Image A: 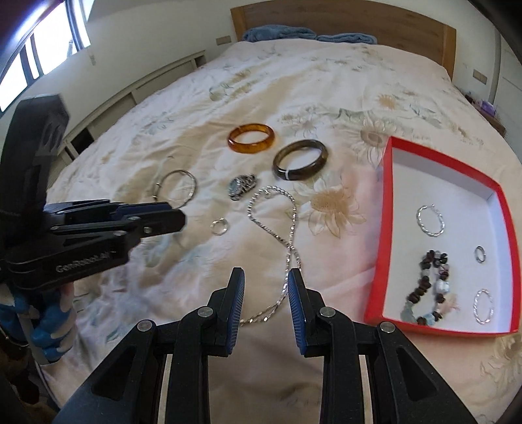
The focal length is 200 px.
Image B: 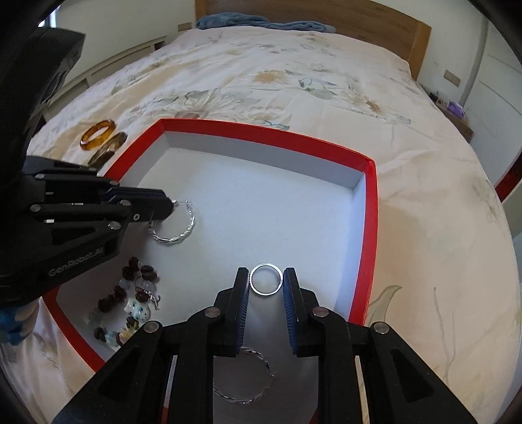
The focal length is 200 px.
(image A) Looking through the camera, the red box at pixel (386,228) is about 14.4 cm away.
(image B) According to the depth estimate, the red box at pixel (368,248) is 10.4 cm from the camera.
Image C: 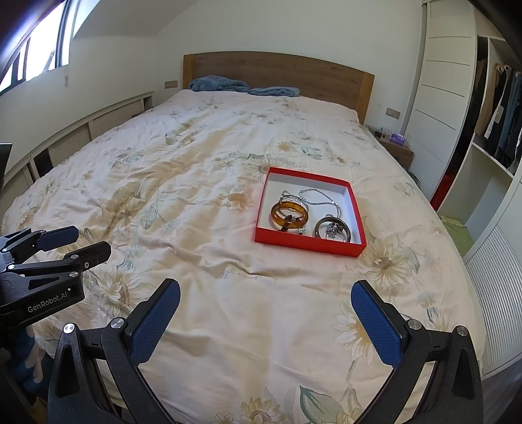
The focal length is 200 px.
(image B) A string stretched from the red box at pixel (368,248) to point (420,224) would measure 8.7 cm.
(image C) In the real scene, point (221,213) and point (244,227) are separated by 6.0 cm, point to point.
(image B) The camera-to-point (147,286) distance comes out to 11.6 cm.
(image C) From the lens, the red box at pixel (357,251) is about 34.0 cm away.
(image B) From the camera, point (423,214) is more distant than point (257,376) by 5.1 cm.
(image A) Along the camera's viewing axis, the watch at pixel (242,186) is 24.5 cm out.
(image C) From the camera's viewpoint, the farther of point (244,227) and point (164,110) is point (164,110).
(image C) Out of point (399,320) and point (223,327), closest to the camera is point (399,320).
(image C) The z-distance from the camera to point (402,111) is 149.8 cm.
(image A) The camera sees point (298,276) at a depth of 10.9 cm.
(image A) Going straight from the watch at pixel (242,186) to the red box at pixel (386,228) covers 17.0 cm.
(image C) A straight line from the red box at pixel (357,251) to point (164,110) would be 142.3 cm long.
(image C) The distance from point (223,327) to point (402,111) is 234.1 cm.
